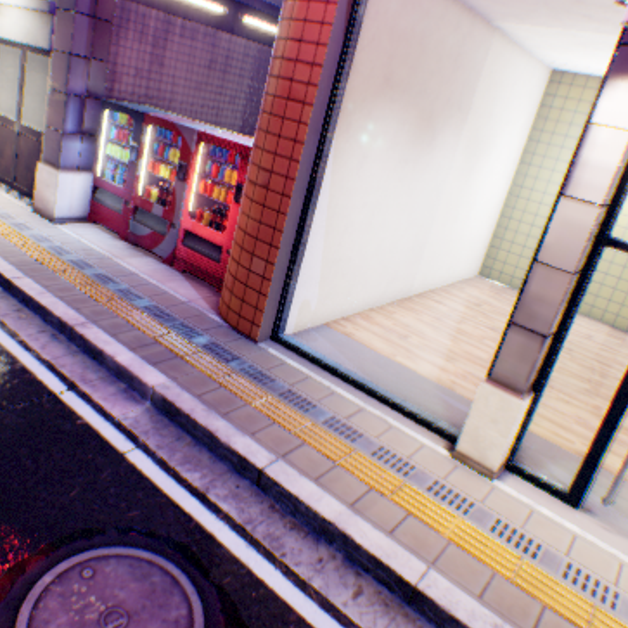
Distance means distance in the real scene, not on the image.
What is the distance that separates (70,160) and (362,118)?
4.95 metres

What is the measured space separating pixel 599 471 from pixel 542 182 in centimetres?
724

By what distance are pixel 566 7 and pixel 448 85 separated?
1887mm

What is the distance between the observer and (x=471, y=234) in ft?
37.2

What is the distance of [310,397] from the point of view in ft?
18.8

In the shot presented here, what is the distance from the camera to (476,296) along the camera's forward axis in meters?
11.0

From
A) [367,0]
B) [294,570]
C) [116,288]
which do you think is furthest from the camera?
[116,288]

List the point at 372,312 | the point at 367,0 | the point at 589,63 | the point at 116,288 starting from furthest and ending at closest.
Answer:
the point at 589,63 → the point at 372,312 → the point at 116,288 → the point at 367,0

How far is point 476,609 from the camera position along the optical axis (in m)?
3.81

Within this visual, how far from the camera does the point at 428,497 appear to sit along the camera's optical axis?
4734 millimetres

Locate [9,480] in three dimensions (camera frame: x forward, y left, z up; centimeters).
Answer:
(393, 221, -119)

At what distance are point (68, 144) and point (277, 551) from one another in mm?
7136

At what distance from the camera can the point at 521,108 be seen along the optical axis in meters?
10.7

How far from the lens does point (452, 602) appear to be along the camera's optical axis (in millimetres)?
3807

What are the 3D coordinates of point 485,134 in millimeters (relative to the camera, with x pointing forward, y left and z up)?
(9748, -2960, 3176)

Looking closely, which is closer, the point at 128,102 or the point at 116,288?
the point at 116,288

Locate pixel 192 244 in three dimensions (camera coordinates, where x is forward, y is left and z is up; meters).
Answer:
(7.81, 1.76, 1.01)

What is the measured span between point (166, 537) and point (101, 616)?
28.0 inches

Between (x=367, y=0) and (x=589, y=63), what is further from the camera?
(x=589, y=63)

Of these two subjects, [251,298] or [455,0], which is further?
[455,0]

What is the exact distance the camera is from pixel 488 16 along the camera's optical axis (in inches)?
296

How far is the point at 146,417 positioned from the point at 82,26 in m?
6.21

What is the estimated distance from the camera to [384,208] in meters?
7.82
